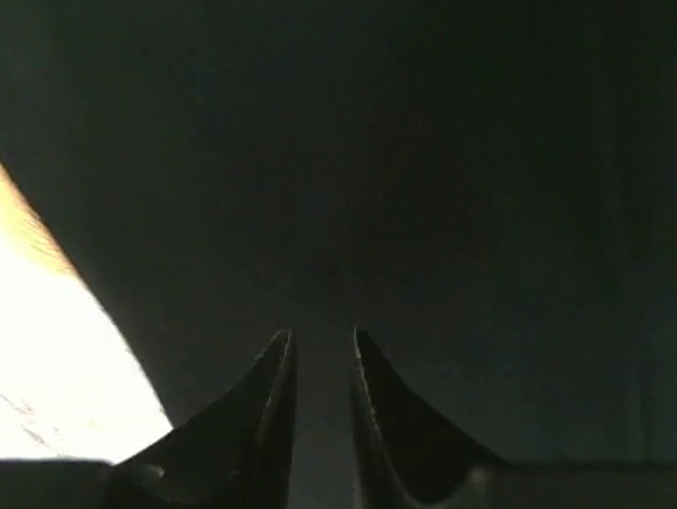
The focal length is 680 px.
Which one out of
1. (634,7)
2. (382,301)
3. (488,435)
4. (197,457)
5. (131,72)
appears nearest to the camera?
(197,457)

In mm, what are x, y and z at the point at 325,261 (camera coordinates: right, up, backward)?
(-3, -2, -166)

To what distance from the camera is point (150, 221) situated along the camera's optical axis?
167 mm

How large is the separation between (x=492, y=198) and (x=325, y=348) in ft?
0.200

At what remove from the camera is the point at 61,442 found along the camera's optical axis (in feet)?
0.730

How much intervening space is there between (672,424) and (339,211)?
10.6 centimetres

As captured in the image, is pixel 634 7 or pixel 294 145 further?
pixel 294 145

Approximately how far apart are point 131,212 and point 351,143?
0.059 m

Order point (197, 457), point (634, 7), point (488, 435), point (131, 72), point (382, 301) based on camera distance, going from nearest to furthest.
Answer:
point (197, 457)
point (634, 7)
point (131, 72)
point (382, 301)
point (488, 435)

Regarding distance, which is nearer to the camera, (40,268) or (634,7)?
(634,7)

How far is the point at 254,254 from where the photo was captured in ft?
0.552

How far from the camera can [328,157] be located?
0.493 feet

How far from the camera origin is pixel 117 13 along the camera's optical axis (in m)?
0.139

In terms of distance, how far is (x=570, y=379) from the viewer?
17.7 centimetres

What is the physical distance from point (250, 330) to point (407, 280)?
0.149ft

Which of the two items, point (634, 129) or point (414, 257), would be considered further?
point (414, 257)

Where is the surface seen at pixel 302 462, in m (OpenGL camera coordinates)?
(-0.011, -0.064, -0.209)

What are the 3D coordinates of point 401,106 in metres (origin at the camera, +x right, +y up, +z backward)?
(0.013, 0.030, -0.141)

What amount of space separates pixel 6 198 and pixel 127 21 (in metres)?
0.060

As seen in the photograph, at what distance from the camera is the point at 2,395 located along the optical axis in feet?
0.699

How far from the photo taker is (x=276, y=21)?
135 millimetres

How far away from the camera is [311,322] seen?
0.581 ft
